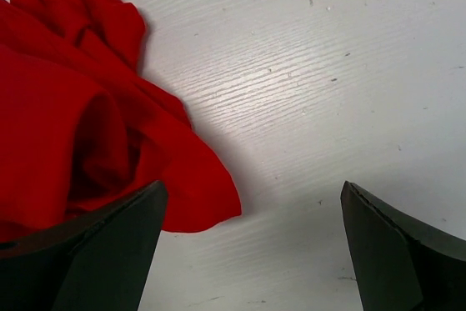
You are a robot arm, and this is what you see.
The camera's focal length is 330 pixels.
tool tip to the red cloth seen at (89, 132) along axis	0.060 meters
